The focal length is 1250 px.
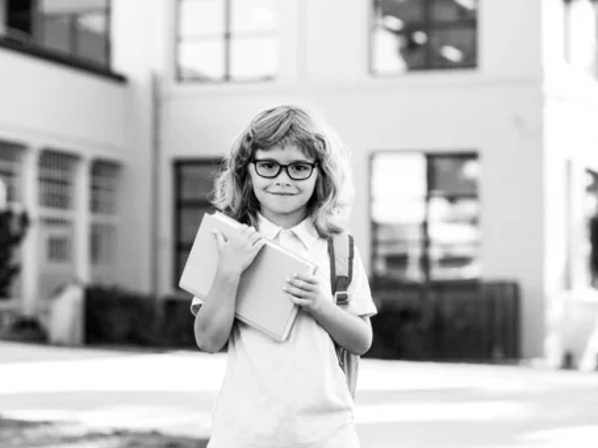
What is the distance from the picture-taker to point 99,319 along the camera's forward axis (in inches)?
664

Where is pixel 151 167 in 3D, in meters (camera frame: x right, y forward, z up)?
(-2.31, 19.63, 0.89)

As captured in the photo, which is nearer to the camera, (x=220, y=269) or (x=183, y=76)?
(x=220, y=269)

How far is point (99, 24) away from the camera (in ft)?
68.4

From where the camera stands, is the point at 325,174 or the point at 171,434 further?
the point at 171,434

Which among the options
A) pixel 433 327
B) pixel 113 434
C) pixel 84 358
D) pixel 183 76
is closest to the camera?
pixel 113 434

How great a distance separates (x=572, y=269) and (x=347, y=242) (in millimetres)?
16701

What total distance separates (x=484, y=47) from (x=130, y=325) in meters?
6.46

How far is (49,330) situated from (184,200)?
4.24m

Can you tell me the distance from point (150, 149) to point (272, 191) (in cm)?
1661

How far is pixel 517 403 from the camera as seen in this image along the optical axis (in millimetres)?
8877

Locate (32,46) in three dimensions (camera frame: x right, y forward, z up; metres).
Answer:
(-3.56, 16.70, 2.37)

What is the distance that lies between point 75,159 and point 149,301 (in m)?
2.45

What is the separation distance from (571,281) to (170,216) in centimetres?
631

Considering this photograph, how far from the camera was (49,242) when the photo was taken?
17771mm

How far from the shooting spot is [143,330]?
17535mm

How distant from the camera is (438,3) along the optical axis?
18.5 meters

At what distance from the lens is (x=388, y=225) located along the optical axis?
18642 millimetres

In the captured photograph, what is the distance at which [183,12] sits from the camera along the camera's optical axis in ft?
65.0

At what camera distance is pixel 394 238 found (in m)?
18.6

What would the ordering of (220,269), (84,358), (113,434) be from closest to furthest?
(220,269), (113,434), (84,358)

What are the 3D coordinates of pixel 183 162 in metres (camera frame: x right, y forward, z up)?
(-1.83, 19.81, 0.98)

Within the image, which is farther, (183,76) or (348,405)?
(183,76)
